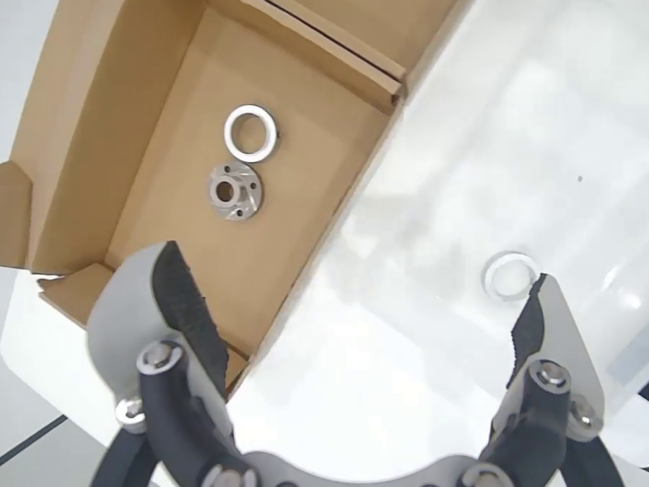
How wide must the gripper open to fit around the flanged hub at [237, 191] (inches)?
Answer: Roughly 1.9 in
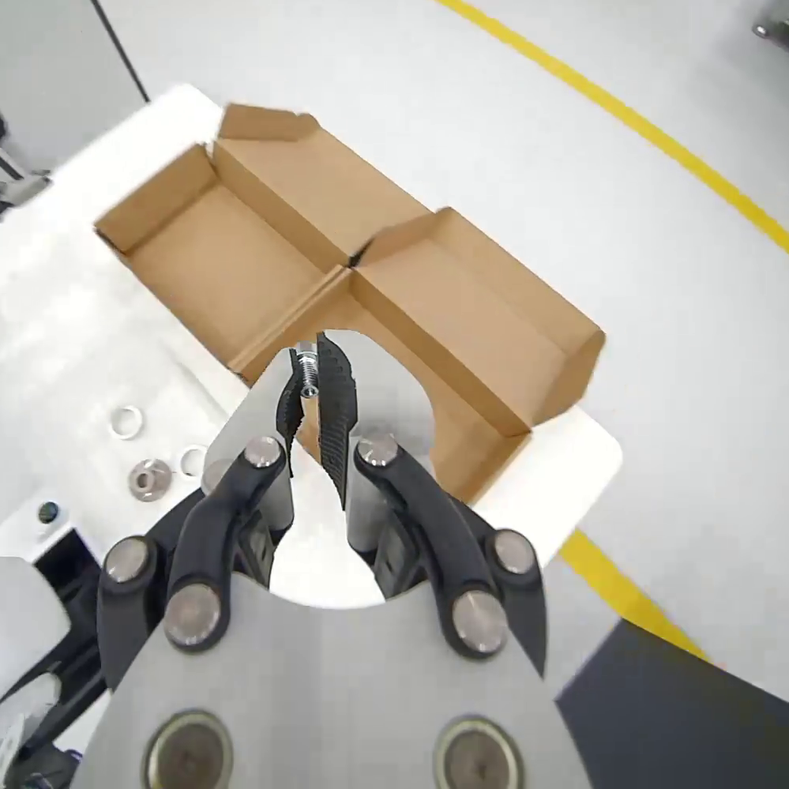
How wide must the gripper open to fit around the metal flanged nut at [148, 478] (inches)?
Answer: Roughly 2.1 in
